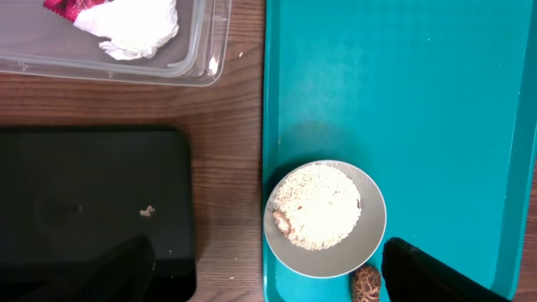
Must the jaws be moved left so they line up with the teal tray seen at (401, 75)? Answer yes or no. No
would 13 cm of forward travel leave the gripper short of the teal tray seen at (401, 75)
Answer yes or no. Yes
